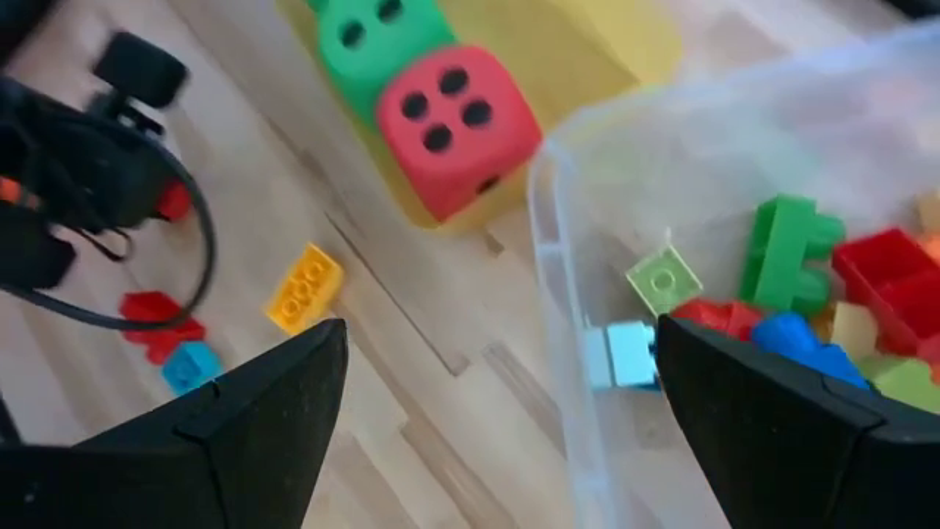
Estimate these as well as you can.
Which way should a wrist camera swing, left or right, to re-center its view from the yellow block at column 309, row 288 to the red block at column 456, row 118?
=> right
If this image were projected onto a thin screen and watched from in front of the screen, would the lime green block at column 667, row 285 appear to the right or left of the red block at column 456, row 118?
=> right
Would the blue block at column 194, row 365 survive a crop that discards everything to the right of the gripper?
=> yes
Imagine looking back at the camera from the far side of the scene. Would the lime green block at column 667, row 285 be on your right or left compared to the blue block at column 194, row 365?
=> left
